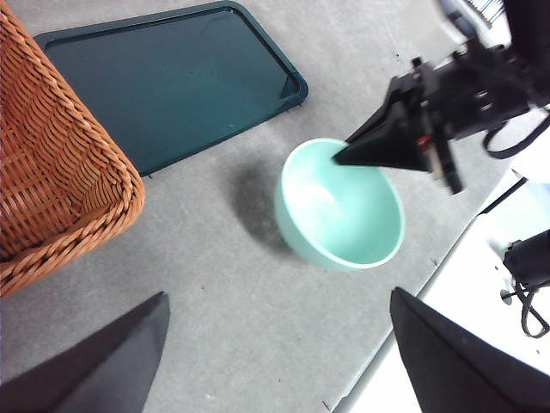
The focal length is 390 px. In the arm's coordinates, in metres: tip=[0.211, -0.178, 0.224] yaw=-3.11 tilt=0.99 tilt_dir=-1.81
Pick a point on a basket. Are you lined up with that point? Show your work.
Basket: pixel (51, 172)
Where the gripper would land, going straight down: (175, 394)
Offset right in the picture: about -0.119 m
Offset up in the picture: about 0.146 m
Picture right, in the arm's axes = (cos(yaw), sin(yaw)) = (cos(-3.11), sin(-3.11)) = (-1.000, -0.032)
Picture up, in the arm's axes = (-sin(yaw), cos(yaw)) = (0.032, -1.000)
Move = offset right * picture right + offset up * picture up = -0.119 * (-1.000, -0.032) + 0.146 * (0.032, -1.000) = (0.124, -0.142) m
Target = tip + move = (0.211, -0.178) + (0.124, -0.142) = (0.335, -0.320) m
Length of the move = sqrt(0.124^2 + (-0.142)^2) = 0.189 m
Lined up (within 0.02 m)? 0.189 >= 0.02, so no
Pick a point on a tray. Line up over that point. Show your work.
Tray: pixel (171, 77)
Where the gripper would land, going straight down: (175, 394)
Offset right in the picture: about -0.051 m
Offset up in the picture: about 0.293 m
Picture right, in the arm's axes = (cos(yaw), sin(yaw)) = (cos(-3.11), sin(-3.11)) = (-1.000, -0.032)
Picture up, in the arm's axes = (-sin(yaw), cos(yaw)) = (0.032, -1.000)
Move = offset right * picture right + offset up * picture up = -0.051 * (-1.000, -0.032) + 0.293 * (0.032, -1.000) = (0.060, -0.291) m
Target = tip + move = (0.211, -0.178) + (0.060, -0.291) = (0.271, -0.469) m
Length of the move = sqrt(0.060^2 + (-0.291)^2) = 0.297 m
Lined up to begin with (within 0.02 m)? 0.297 >= 0.02, so no
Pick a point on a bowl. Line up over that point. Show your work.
Bowl: pixel (339, 206)
Where the gripper would land, going straight down: (175, 394)
Offset right in the picture: about 0.133 m
Offset up in the picture: about 0.174 m
Picture right, in the arm's axes = (cos(yaw), sin(yaw)) = (cos(-3.11), sin(-3.11)) = (-1.000, -0.032)
Picture up, in the arm's axes = (-sin(yaw), cos(yaw)) = (0.032, -1.000)
Move = offset right * picture right + offset up * picture up = 0.133 * (-1.000, -0.032) + 0.174 * (0.032, -1.000) = (-0.127, -0.178) m
Target = tip + move = (0.211, -0.178) + (-0.127, -0.178) = (0.084, -0.356) m
Length of the move = sqrt((-0.127)^2 + (-0.178)^2) = 0.219 m
Lined up to begin with (within 0.02 m)? 0.219 >= 0.02, so no
